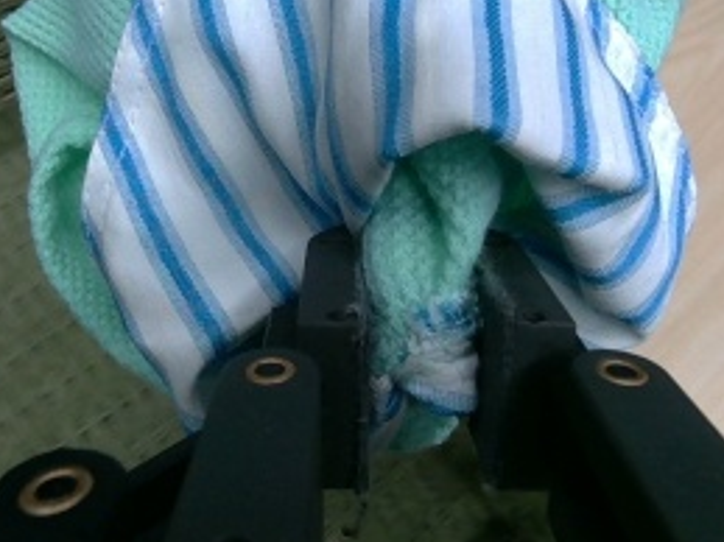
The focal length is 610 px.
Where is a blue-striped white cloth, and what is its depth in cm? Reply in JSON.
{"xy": [353, 32], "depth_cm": 7.7}
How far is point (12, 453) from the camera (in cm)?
26.1
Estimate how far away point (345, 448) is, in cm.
7.9
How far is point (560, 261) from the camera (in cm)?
9.8
